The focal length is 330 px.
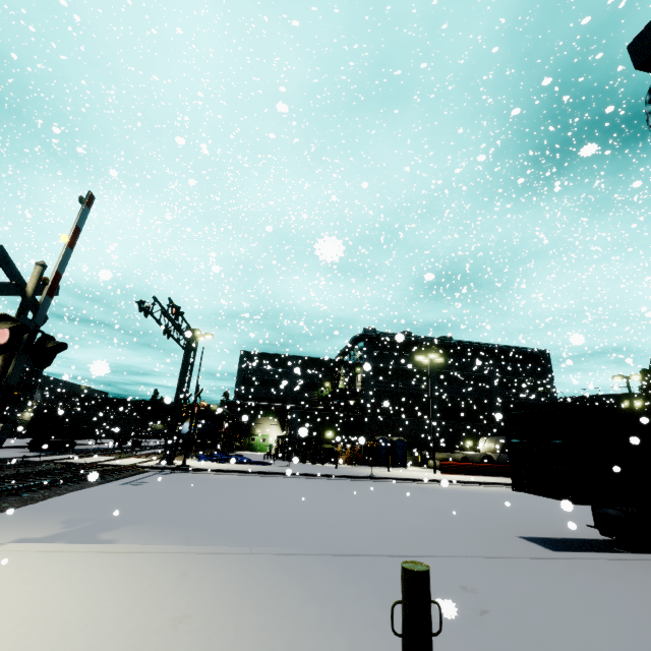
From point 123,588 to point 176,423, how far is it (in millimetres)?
19334

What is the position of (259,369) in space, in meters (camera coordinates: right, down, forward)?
(-10.48, 7.07, 52.00)

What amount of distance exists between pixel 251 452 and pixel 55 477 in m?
35.5

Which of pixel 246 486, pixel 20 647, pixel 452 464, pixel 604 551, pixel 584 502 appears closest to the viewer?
pixel 20 647

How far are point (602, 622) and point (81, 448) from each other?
1939 inches

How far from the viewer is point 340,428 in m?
35.4

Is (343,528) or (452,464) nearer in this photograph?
(343,528)

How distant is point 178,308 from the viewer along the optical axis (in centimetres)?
1727

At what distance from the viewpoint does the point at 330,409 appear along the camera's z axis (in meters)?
44.4

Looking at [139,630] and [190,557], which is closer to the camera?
[139,630]

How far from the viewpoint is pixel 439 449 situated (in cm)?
3619

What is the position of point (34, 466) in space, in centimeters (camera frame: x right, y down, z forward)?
(-1521, 735, 1698)

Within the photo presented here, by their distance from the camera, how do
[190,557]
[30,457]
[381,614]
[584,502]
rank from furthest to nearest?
1. [30,457]
2. [584,502]
3. [190,557]
4. [381,614]

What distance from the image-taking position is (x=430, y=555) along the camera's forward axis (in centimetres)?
637

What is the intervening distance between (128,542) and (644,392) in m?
66.5

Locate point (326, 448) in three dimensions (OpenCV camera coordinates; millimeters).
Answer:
(52, 12509, 33219)

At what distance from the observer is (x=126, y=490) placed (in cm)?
1278

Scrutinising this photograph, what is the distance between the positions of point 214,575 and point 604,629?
524 centimetres

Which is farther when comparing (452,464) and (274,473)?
(452,464)

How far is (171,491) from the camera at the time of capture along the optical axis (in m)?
13.1

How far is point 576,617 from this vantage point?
14.1ft

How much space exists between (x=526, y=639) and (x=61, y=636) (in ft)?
16.5

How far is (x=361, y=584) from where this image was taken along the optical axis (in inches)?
194
